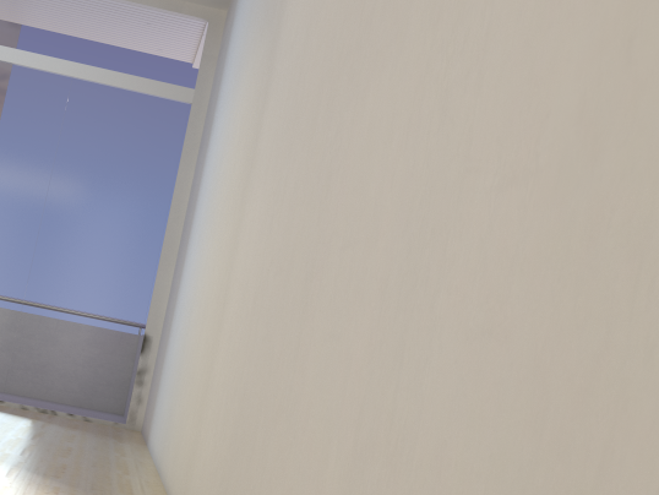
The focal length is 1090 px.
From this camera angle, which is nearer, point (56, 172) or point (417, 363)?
point (417, 363)

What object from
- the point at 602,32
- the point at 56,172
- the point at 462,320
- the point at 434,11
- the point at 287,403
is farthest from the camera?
the point at 56,172

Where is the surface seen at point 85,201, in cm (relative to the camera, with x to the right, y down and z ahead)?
(-201, -38, 881)

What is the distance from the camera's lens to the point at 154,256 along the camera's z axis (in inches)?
350

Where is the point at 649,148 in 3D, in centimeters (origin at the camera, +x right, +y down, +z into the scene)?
(29, -9, 102)

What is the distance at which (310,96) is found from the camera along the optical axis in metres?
3.23

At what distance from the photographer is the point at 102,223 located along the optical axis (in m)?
8.82

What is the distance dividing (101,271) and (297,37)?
17.4 ft

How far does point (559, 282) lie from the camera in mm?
1157

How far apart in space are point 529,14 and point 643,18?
13.8 inches

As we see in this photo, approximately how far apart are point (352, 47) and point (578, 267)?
1.67m

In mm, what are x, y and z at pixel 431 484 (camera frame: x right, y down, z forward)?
(131, 306, 1417)

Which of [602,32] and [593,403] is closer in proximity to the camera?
[593,403]

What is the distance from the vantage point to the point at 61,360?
8.66 meters

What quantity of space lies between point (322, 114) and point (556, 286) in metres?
1.83

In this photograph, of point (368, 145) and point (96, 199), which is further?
point (96, 199)

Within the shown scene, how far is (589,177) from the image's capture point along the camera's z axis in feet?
3.73

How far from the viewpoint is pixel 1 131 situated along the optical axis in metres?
8.71

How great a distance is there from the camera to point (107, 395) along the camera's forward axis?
8.71m

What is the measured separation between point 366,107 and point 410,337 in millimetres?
832

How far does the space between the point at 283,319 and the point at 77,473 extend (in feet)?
9.13

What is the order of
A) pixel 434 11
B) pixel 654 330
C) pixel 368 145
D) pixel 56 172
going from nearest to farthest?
pixel 654 330
pixel 434 11
pixel 368 145
pixel 56 172

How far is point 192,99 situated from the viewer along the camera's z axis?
29.6ft
